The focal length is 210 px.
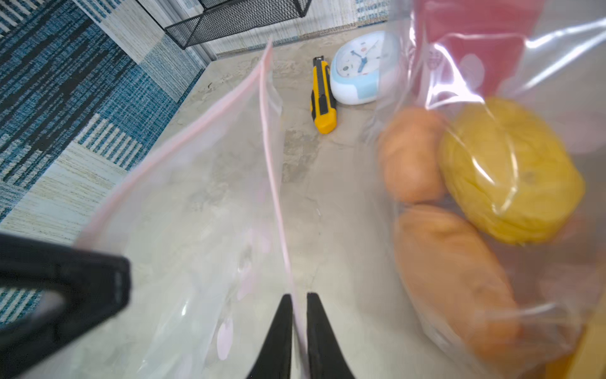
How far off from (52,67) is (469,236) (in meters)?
0.667

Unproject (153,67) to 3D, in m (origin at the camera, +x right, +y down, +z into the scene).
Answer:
(-0.363, -0.280, 0.527)

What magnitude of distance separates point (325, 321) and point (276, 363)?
0.023m

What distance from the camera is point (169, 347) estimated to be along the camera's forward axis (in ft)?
0.816

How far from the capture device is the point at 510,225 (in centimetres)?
12.0

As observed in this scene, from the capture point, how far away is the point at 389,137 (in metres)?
0.195

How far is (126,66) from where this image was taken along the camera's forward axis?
0.482 m

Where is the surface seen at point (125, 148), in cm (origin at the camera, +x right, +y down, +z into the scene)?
(-41.4, -8.7, 50.5)

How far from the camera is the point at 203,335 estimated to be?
23.8 cm

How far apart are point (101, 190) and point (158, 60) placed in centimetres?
32.2

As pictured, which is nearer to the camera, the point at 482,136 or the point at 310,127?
the point at 482,136

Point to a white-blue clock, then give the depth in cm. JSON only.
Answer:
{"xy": [364, 69], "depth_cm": 28.6}

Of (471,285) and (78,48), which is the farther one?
(78,48)

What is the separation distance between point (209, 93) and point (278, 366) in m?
0.558

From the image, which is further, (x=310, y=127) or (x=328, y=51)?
(x=328, y=51)

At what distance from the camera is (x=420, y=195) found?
17.6 cm

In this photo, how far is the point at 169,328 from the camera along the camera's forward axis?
260 millimetres

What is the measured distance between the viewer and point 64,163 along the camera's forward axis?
16.81 inches

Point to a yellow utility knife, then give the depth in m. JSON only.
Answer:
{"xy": [323, 95], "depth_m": 0.314}
